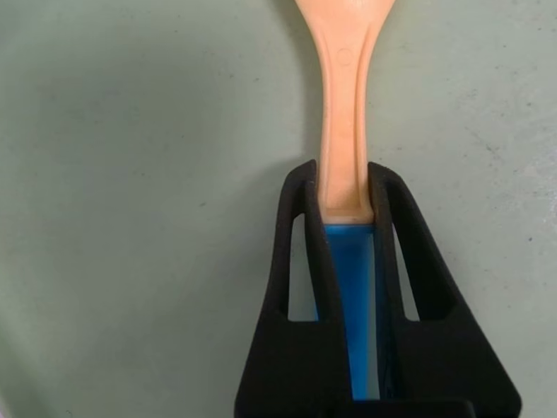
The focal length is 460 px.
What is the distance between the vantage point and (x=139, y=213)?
0.136 meters

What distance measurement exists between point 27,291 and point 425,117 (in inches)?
5.14

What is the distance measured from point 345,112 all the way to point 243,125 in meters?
0.032

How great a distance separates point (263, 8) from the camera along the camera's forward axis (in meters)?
0.122

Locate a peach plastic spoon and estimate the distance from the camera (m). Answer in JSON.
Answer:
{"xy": [343, 68], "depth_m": 0.107}

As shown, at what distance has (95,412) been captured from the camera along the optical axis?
147mm

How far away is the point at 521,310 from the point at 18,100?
15.7 cm

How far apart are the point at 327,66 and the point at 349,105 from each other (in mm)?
11

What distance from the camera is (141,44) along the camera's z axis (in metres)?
0.130

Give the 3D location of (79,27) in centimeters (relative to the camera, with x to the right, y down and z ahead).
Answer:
(-5.8, -5.3, 13.3)

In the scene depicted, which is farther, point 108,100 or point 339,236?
point 108,100

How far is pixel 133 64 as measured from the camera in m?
0.131

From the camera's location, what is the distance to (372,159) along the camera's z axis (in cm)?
12.2

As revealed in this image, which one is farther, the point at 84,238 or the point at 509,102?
the point at 84,238

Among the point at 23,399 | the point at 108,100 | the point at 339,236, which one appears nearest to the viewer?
the point at 339,236

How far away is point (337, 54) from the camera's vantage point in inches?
4.22

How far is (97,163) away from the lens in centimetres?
13.7

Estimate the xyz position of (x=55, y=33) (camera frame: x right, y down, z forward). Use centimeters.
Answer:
(-6.5, -5.2, 13.5)
